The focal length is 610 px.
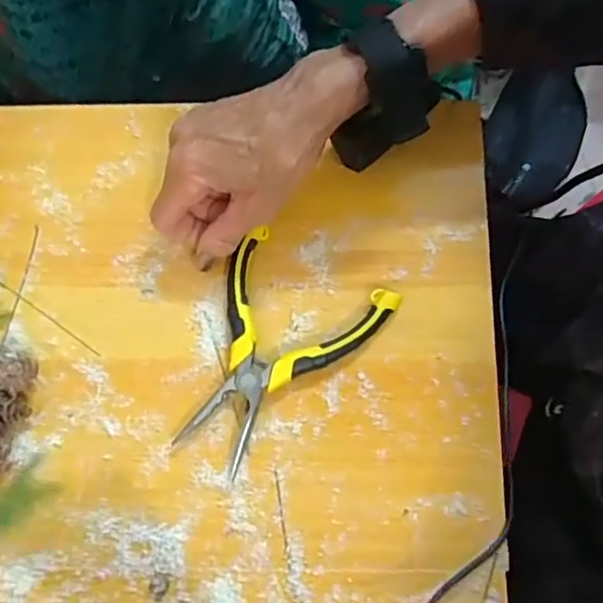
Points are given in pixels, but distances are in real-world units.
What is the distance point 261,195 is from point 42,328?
0.17 m

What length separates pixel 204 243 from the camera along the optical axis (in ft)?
1.21

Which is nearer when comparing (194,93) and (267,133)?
(267,133)

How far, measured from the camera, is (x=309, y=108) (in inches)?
12.48

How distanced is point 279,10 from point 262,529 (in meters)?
0.57

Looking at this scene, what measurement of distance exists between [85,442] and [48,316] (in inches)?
3.26

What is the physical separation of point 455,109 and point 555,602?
34.4 cm

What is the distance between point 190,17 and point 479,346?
1.393 ft

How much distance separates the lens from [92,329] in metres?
0.38

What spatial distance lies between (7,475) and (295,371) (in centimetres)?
18.3

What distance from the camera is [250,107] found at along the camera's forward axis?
1.108ft

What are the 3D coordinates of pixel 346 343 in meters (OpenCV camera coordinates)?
(0.027, 0.025, 0.363)

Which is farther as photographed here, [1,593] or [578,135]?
[578,135]

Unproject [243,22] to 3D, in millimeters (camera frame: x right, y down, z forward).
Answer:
(-61, -295, 640)

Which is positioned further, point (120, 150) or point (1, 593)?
point (120, 150)

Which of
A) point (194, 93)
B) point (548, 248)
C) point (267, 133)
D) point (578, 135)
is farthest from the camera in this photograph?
point (578, 135)

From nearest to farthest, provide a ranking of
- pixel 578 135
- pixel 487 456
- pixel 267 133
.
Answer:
pixel 267 133
pixel 487 456
pixel 578 135

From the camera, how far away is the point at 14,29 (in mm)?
536

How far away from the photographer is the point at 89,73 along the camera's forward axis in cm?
58.7

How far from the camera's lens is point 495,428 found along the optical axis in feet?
1.18

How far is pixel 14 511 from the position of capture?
1.184 feet

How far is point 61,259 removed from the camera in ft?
1.30

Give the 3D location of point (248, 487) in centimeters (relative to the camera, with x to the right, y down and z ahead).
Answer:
(-3.1, 11.0, 35.9)
